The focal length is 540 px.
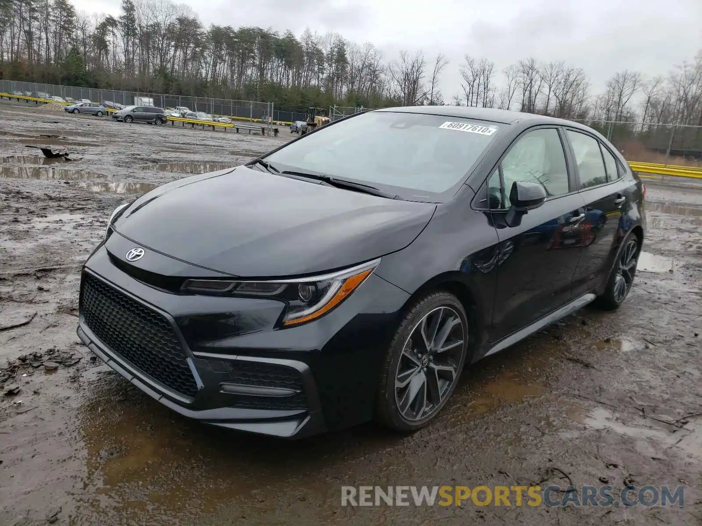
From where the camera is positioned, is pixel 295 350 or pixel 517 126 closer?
pixel 295 350

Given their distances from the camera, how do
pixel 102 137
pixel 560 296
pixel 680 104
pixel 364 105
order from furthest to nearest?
pixel 364 105, pixel 680 104, pixel 102 137, pixel 560 296

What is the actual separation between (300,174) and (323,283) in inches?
52.3

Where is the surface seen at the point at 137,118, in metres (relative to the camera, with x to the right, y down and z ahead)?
(-16.74, -11.35, 42.22)

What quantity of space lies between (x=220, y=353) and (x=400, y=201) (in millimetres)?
1309

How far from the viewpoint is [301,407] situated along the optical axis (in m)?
2.29

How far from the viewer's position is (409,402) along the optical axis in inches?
107

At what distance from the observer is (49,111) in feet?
151

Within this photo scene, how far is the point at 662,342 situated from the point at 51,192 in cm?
867

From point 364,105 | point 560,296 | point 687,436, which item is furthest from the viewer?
point 364,105

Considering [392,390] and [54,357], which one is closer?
[392,390]

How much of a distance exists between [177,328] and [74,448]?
84 cm

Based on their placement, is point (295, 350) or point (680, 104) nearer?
point (295, 350)

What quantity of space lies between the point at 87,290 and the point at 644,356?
3.91 meters

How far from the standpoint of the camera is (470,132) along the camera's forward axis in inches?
140

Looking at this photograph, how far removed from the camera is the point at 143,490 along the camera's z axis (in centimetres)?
228

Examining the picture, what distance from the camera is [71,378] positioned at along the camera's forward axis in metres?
3.09

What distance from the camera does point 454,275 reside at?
275 cm

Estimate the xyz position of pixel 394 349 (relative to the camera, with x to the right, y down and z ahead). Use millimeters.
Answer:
(201, 402, 2504)

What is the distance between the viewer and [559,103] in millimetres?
67188

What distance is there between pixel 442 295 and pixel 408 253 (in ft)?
1.05

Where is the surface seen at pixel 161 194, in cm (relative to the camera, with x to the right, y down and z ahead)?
(-113, -41, 321)

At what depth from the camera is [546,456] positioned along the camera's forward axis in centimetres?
278
